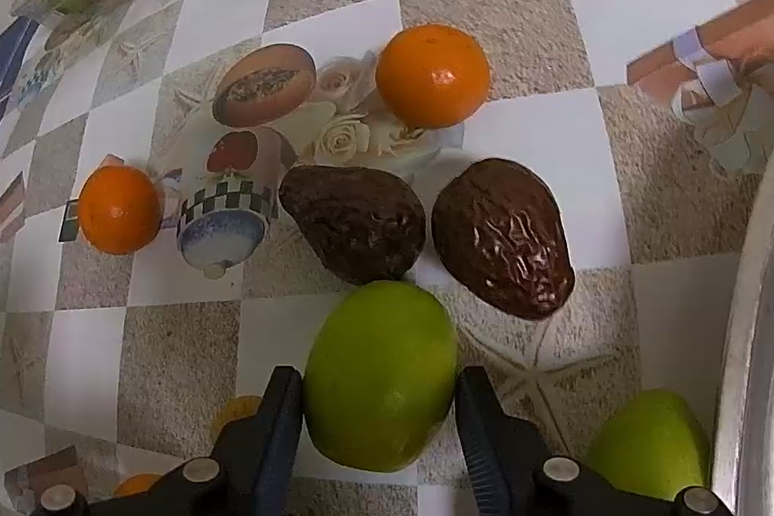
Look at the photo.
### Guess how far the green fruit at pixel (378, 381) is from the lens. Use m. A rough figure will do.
Roughly 0.10 m

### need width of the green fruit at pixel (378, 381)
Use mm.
Roughly 35 mm

